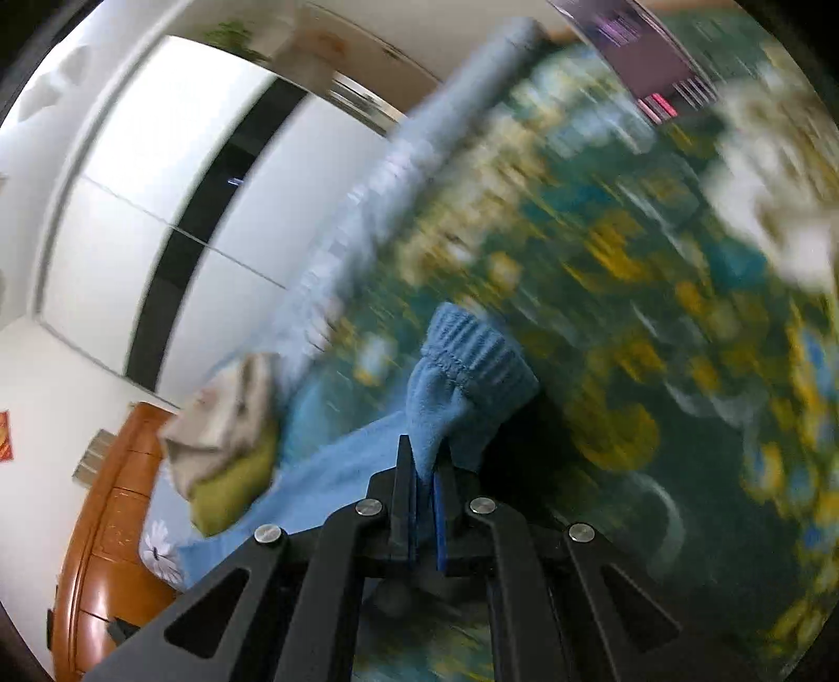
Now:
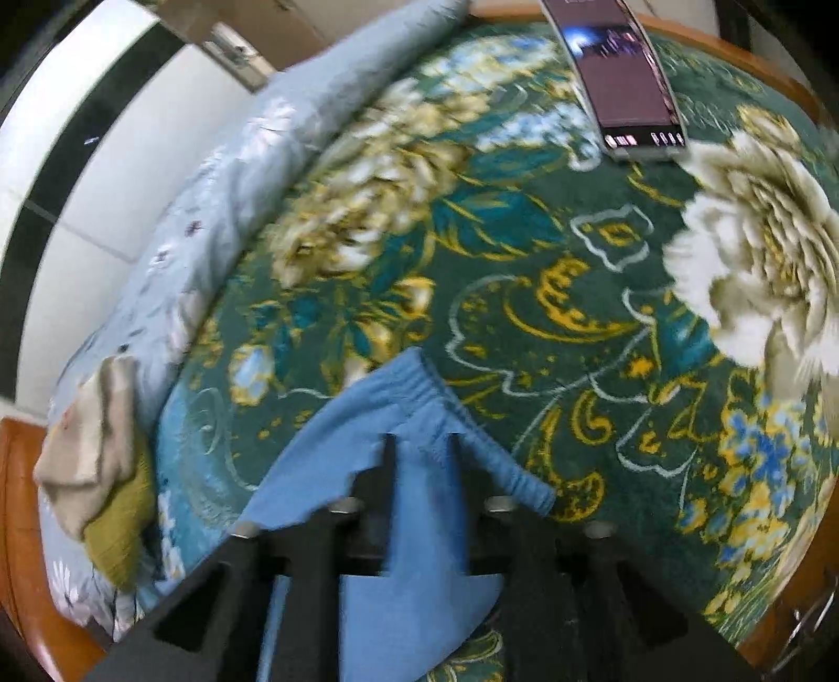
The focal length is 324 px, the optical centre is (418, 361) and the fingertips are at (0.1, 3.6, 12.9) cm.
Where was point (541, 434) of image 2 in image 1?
[597, 379]
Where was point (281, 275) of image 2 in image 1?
[408, 278]
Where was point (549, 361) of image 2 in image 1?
[610, 312]
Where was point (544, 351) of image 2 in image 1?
[605, 304]
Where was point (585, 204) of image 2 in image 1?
[642, 178]
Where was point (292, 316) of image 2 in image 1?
[413, 309]
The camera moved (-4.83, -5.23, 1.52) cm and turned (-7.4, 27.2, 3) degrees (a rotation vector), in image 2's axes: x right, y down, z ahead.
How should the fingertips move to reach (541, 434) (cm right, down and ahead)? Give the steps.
In image 1: (597, 379)
Lens distortion: too large to triangulate
Estimated depth ≈ 15.8 cm
Right of the camera ≈ 6.4 cm
Down from the camera ≈ 3.8 cm
From the fingertips = (right, down, depth) - fingertips = (6.4, 3.8, 15.8) - (0.1, 3.6, 12.9) = (6.3, 0.2, 2.9) cm
If I closed now, would that point be between the fingertips? no
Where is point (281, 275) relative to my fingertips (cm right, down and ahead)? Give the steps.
In image 1: (408, 278)
Lens distortion: too large to triangulate
Estimated depth ≈ 31.1 cm
Right of the camera ≈ -14.4 cm
Down from the camera ≈ -9.1 cm
From the fingertips = (right, down, depth) - fingertips = (-14.4, -9.1, 31.1) - (0.1, 3.6, 12.9) = (-14.5, -12.7, 18.2) cm
If I closed now, would that point be between the fingertips? no
